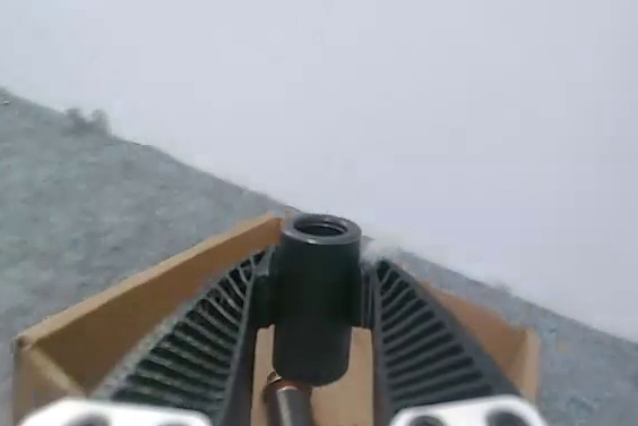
Q: How long is the black sleeve @ x=315, y=318? A rough figure will do.
A: That's around 38 millimetres.
Q: Any idea how wide the black sleeve @ x=315, y=318 is? A rough figure will do.
A: roughly 19 millimetres
Q: Compare the depth of the copper shaft @ x=281, y=398 and the black sleeve @ x=315, y=318; which is closer to the camera?
A: The black sleeve is the nearer one.
Q: If I drew a straight line from the black sleeve @ x=315, y=318 to the copper shaft @ x=281, y=398, how long would it be? A rough figure will do.
A: 104 millimetres or so.
